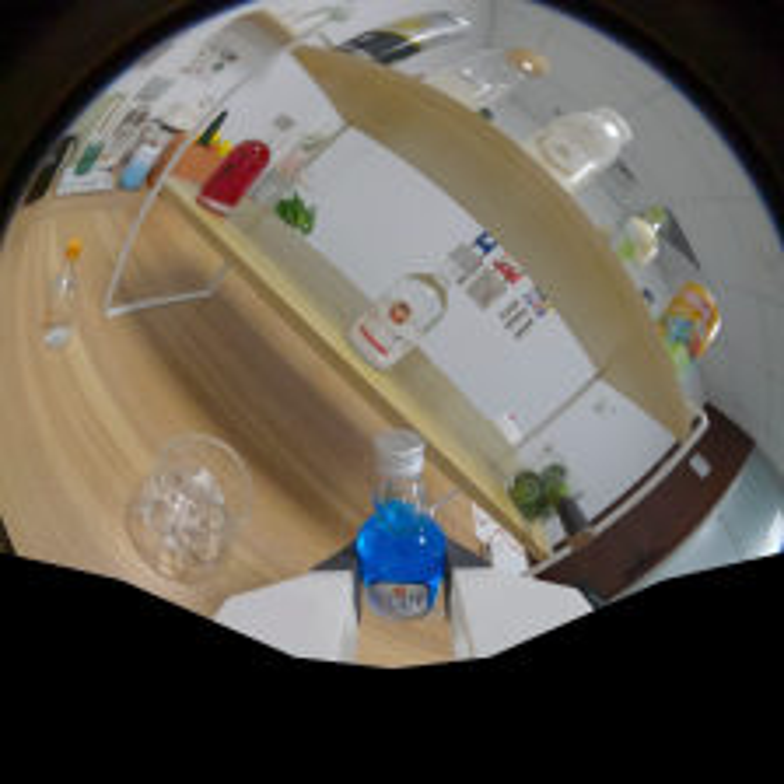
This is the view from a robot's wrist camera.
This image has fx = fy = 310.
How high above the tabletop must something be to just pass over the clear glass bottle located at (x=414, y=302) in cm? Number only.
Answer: 23.3
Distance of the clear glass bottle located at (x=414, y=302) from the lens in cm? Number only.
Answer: 17.9
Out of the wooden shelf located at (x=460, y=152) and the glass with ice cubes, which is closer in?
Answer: glass with ice cubes
